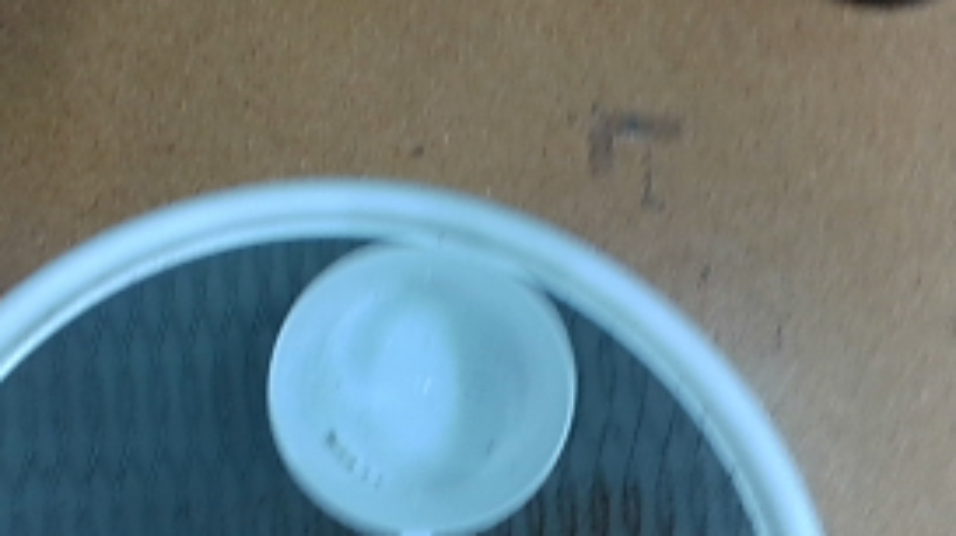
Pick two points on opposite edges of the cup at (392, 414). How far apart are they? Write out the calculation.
Real span ≈ 7.3 cm
Opposite edges: (306, 493), (532, 288)
Apparent span = √((532 − 306)² + (493 − 288)²) = 305 px
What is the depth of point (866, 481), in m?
0.505
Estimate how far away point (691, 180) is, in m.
0.516
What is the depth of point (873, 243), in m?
0.514
